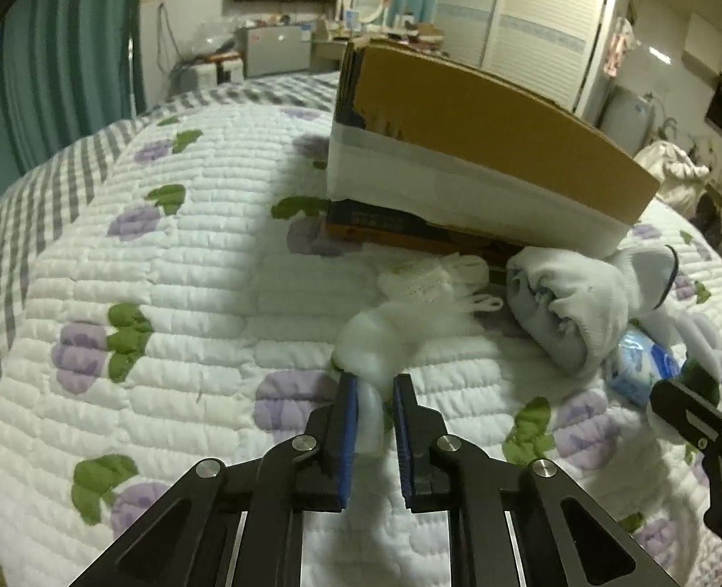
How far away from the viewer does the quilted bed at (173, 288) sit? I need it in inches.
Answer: 5.9 inches
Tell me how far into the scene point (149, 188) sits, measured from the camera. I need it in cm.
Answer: 19.7 centimetres
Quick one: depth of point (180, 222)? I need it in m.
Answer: 0.179 metres
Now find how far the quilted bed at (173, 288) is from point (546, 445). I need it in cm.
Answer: 20.9 centimetres
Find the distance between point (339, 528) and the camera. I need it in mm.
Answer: 97 millimetres
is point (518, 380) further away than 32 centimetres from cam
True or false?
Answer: False
